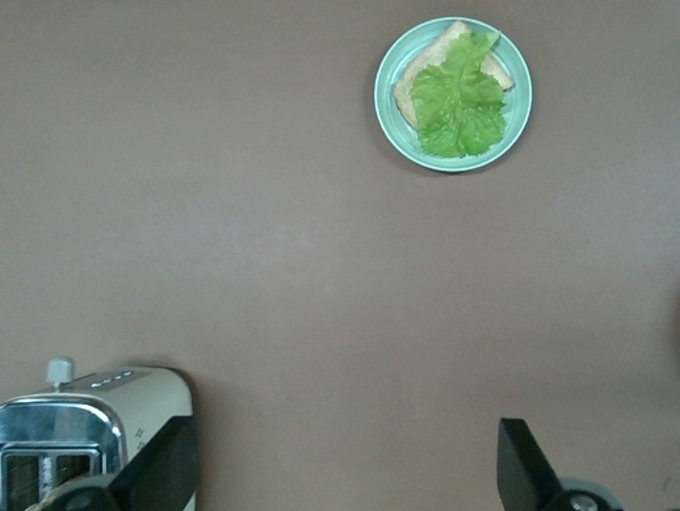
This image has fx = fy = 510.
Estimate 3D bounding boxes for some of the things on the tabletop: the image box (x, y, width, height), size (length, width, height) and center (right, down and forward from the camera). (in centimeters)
- mint green plate: [374, 17, 158, 155]; [19.6, 19.3, 2.0]; [14.3, -20.4, 64.4] cm

